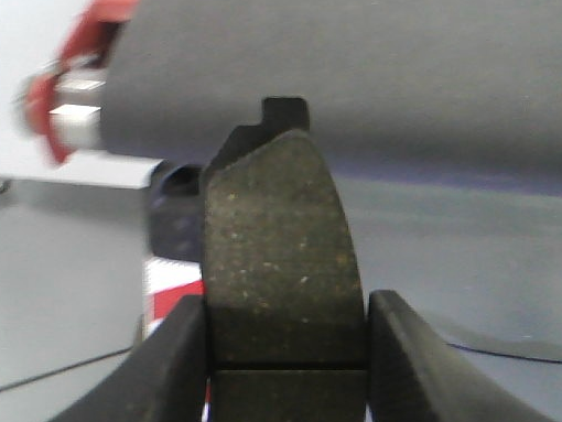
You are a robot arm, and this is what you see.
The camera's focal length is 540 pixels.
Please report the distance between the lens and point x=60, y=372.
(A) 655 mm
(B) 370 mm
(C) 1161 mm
C
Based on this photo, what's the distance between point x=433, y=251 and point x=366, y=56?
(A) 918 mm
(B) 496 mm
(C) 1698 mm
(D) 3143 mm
A
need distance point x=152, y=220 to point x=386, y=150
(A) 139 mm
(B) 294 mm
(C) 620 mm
B
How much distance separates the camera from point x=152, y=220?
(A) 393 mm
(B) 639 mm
B
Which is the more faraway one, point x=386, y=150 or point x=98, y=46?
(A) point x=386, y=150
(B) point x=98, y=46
B
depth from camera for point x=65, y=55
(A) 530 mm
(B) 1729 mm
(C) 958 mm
A
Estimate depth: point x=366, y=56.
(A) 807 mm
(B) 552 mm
B
